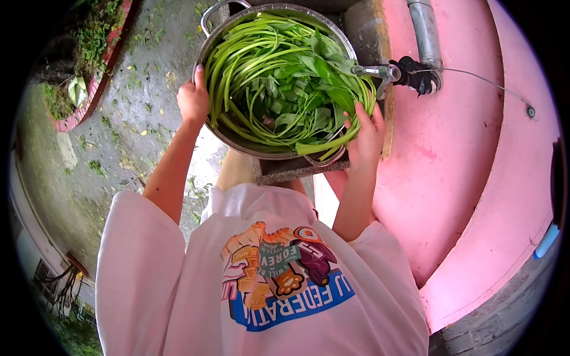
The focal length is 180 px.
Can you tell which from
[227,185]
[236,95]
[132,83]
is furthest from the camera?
[132,83]

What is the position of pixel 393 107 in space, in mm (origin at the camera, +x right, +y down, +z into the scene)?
(327, -233, 458)

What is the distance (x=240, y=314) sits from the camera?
0.131 metres

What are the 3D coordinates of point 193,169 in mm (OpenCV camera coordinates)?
(-746, -109, 1319)

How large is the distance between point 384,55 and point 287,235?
540 millimetres

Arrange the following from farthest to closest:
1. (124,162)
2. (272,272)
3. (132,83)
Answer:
1. (124,162)
2. (132,83)
3. (272,272)

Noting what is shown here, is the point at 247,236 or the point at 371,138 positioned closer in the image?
the point at 247,236

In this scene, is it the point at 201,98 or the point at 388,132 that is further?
the point at 388,132

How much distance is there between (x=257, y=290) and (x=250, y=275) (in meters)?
0.036

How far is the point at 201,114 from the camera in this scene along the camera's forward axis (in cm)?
29.6

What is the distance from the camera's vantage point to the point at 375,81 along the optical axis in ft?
0.897

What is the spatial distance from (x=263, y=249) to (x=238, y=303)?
0.396ft

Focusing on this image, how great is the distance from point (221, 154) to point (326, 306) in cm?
126.0

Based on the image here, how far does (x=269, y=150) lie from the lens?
450mm

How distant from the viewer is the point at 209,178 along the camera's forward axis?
1.373 metres

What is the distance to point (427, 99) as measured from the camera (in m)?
0.307

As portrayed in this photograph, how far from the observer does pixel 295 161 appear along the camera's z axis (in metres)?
0.579

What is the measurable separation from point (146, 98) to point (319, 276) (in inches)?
60.81

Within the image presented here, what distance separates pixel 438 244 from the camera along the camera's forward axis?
1.105 feet

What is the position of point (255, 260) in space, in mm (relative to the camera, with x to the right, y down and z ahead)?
(-37, 90, 200)

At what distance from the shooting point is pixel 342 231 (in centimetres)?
33.2

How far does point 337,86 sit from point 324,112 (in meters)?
0.097

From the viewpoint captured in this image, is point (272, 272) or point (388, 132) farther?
point (388, 132)
